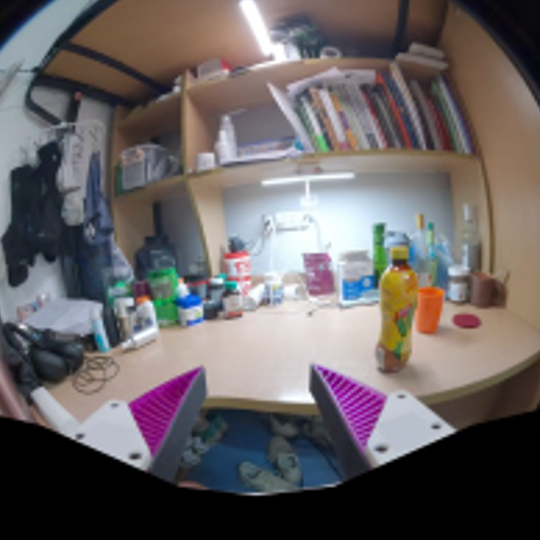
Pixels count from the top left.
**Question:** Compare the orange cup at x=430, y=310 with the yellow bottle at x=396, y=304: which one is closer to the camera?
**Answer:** the yellow bottle

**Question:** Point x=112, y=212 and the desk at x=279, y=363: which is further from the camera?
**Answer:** point x=112, y=212

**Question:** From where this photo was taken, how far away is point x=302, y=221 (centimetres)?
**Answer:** roughly 104.0 cm

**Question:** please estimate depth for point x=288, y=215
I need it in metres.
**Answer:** roughly 1.050 m

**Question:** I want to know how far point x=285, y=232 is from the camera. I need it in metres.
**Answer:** roughly 1.067 m

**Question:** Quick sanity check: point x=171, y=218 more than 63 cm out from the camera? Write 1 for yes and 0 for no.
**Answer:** 1

